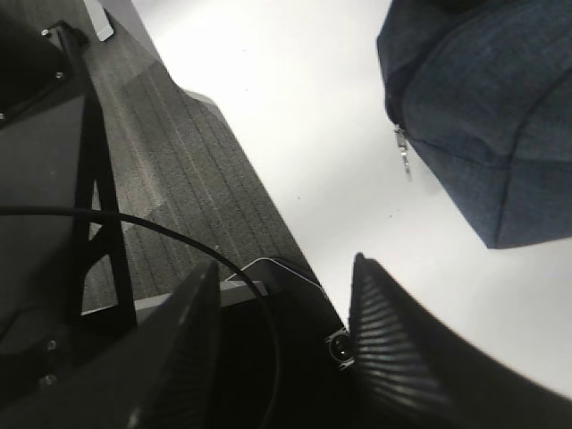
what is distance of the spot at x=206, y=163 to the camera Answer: 1.254 m.
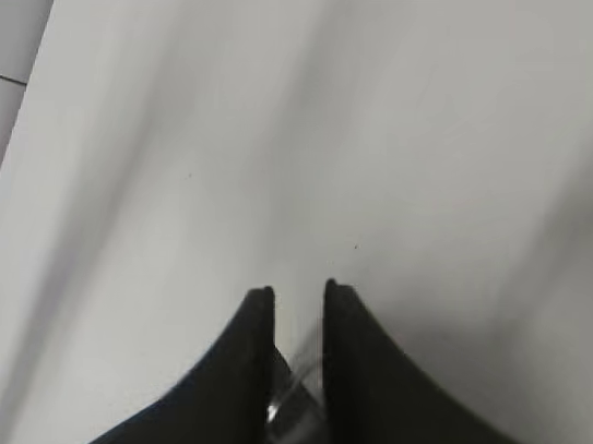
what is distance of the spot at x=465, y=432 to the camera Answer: 0.068 m.
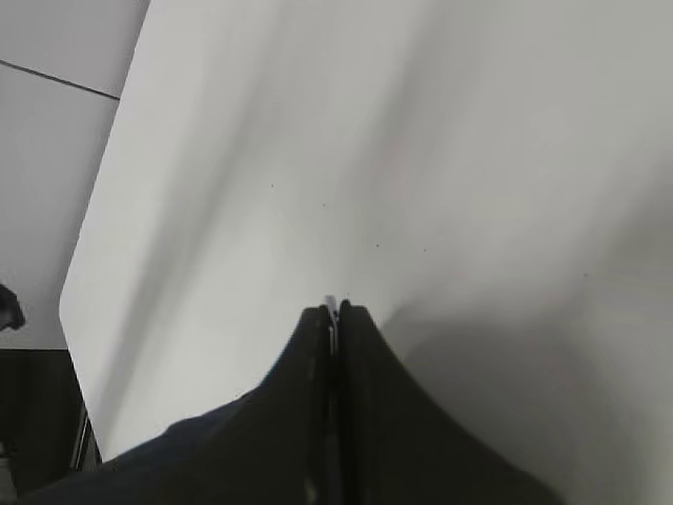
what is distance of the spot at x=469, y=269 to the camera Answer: 0.246 m.
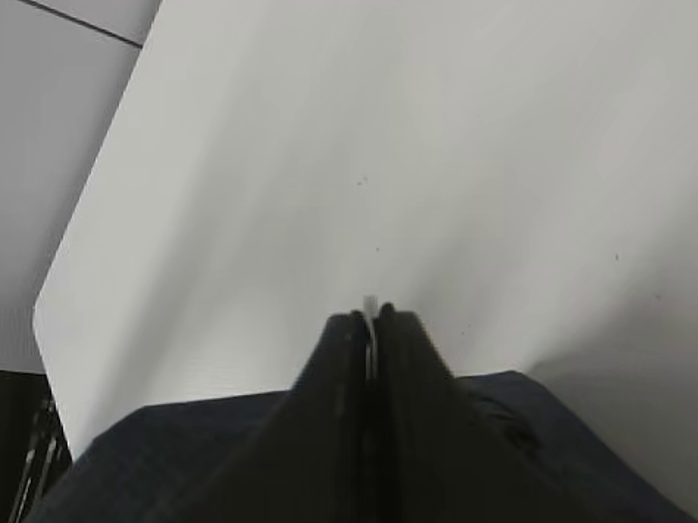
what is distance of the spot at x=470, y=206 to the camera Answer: 0.345 m.
